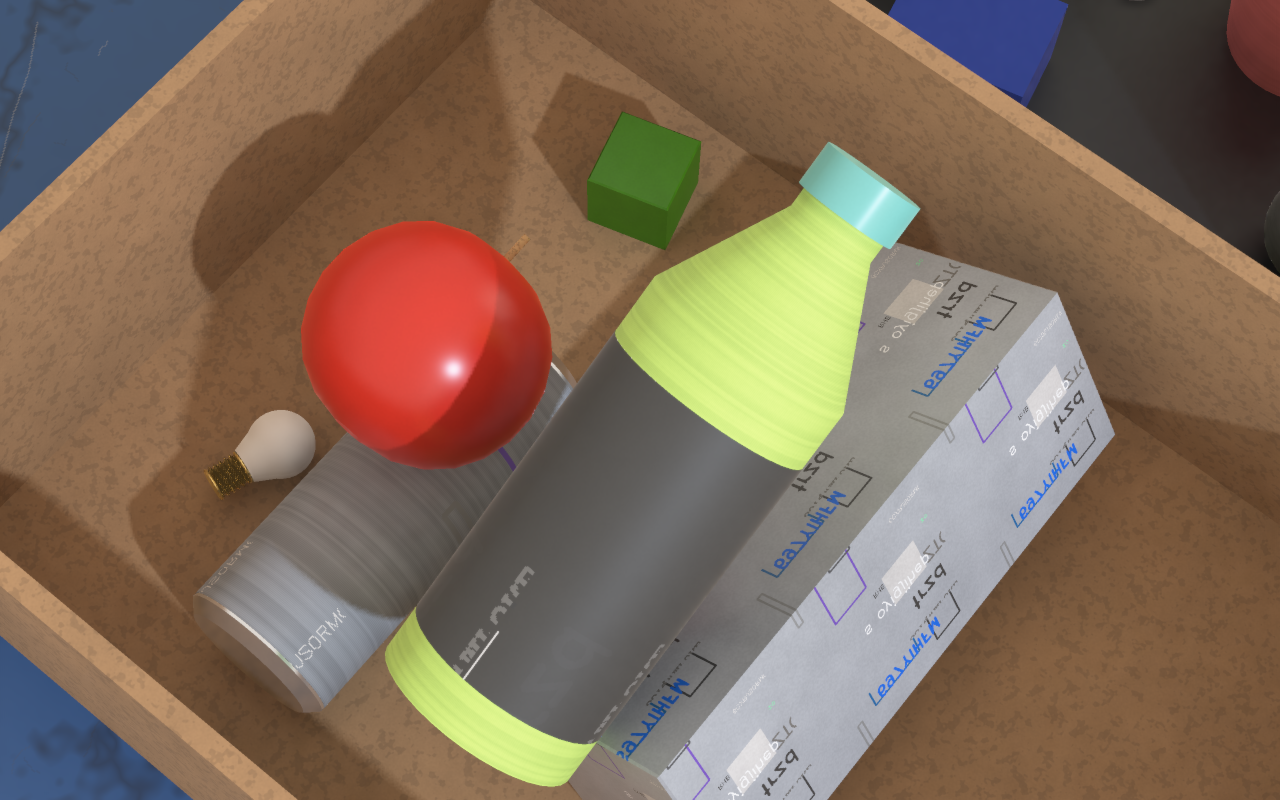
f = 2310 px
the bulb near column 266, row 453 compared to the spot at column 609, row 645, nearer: spot at column 609, row 645
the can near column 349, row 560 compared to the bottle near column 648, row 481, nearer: bottle
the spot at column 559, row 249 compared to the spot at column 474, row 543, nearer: spot at column 474, row 543
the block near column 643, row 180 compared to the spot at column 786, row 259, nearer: spot at column 786, row 259
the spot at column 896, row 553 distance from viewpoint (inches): 26.5
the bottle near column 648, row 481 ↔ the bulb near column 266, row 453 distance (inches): 7.7
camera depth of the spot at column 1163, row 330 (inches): 28.3
